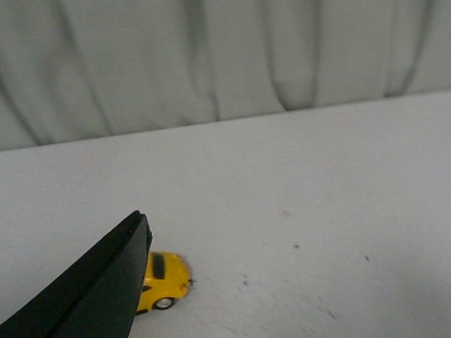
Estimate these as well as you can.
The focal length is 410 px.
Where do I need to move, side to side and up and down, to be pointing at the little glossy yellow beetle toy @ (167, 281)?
Left by 0.085 m, then down by 0.206 m.
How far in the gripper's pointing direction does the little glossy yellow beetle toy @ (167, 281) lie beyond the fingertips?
0.144 m.
